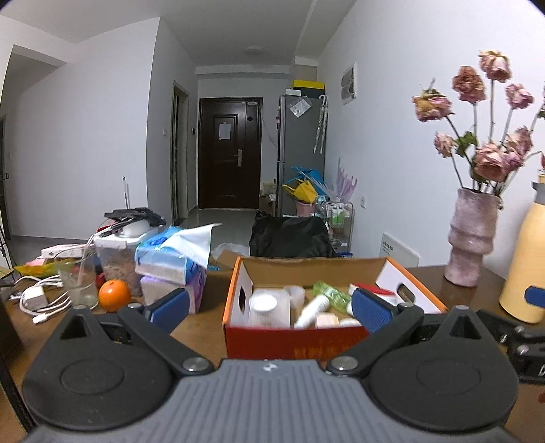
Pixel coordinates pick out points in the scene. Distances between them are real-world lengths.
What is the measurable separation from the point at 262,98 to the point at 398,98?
138.29 inches

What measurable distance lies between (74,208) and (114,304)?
113.12 inches

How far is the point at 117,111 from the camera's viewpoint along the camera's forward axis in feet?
7.07

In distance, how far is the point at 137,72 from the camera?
206.9cm

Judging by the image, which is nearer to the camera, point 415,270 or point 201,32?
point 415,270

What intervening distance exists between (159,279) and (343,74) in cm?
249.3

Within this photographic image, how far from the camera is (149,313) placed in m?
0.10

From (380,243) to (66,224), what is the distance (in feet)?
10.92

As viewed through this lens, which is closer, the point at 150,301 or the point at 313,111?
the point at 150,301

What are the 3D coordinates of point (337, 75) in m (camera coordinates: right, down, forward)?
(0.690, -1.593, 2.279)

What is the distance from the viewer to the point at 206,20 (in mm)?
2213

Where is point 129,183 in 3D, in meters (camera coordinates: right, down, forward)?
(-1.505, -0.467, 2.372)

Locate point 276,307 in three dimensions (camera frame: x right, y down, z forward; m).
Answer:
(0.007, 0.117, 0.360)

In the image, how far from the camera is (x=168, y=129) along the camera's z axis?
9.676 feet

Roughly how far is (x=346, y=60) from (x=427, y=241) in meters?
1.89

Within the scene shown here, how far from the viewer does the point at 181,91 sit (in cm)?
324.7

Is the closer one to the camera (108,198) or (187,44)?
(108,198)

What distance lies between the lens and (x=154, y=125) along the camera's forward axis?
245.5 cm

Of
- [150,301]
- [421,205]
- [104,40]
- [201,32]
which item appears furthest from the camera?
[201,32]

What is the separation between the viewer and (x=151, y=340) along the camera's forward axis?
0.222 feet

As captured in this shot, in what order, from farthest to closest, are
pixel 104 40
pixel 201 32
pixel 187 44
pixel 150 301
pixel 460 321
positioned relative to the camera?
pixel 187 44
pixel 201 32
pixel 104 40
pixel 150 301
pixel 460 321

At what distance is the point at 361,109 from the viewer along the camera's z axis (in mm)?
1792

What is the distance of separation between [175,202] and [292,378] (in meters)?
3.77
